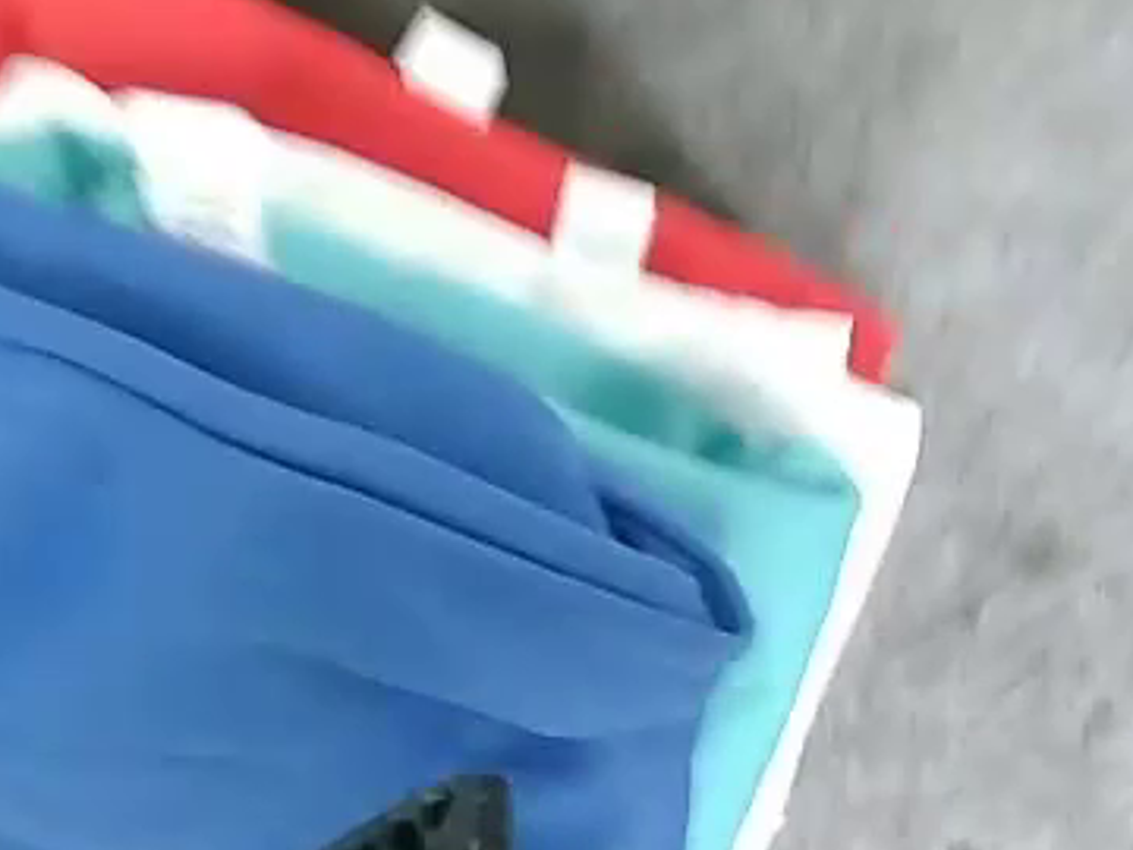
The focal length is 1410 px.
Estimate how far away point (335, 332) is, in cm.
17.5
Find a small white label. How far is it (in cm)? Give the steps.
Position in the image: (445, 58)
Endpoints: (402, 37), (501, 92)
Apparent size = √((501 - 402)² + (92 - 37)²) = 113 px
Physical size ≈ 2.0 cm
Distance = focal length · physical size / apparent size = 1410 · 2.0 / 113 = 25.0 cm
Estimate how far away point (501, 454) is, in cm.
17.8
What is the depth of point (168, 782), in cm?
19.2
